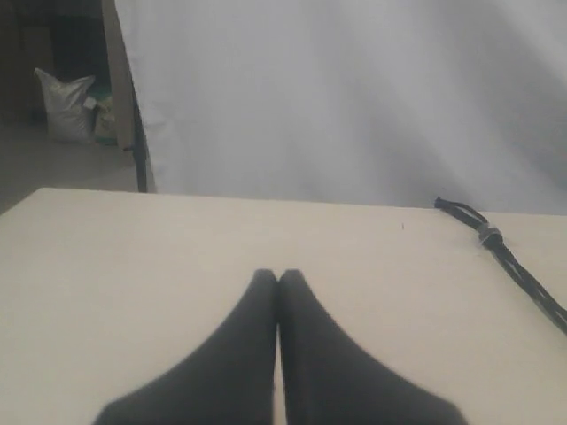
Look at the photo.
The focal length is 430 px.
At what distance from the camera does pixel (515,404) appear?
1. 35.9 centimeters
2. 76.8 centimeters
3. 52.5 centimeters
1.
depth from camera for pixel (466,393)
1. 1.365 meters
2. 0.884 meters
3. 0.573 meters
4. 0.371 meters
4.
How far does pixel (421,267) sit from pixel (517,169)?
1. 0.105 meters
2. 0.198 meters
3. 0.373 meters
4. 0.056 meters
3.
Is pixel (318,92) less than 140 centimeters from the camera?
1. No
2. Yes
2.
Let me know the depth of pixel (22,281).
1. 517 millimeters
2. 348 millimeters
1.
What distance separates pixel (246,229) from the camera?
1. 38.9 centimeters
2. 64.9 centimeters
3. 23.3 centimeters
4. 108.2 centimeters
2.
